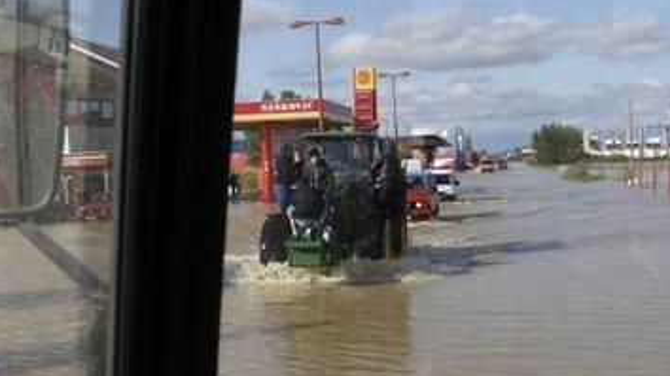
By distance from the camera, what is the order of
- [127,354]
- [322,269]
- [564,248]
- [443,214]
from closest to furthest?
1. [127,354]
2. [322,269]
3. [564,248]
4. [443,214]

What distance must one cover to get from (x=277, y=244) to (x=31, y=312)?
1448cm

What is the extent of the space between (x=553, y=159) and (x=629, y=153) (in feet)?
58.1

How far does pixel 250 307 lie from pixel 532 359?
15.1 feet

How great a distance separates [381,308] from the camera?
14.0 metres

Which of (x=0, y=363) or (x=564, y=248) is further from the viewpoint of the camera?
(x=564, y=248)

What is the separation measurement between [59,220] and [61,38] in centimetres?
27

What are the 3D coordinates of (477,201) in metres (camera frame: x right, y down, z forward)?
(5.27, 0.49, 41.12)

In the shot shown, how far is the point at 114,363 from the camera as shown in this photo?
1.66 m

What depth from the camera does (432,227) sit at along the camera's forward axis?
91.0 feet

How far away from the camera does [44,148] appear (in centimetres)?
167

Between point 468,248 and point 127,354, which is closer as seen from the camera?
point 127,354

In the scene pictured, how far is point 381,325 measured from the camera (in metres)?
12.7

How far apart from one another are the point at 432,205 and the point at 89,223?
93.4ft

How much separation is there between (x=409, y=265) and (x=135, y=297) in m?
16.0

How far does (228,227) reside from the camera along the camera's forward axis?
1.74 m

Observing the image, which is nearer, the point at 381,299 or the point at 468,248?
the point at 381,299

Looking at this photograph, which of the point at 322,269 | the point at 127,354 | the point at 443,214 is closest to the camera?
the point at 127,354

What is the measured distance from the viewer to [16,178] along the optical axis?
1.65 meters

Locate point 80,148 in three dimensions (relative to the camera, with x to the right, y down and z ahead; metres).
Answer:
(-0.38, -0.06, 1.67)

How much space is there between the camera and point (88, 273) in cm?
172

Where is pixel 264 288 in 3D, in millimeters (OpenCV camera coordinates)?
(-985, 1396, 15558)

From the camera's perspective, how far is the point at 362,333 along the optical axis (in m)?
12.2
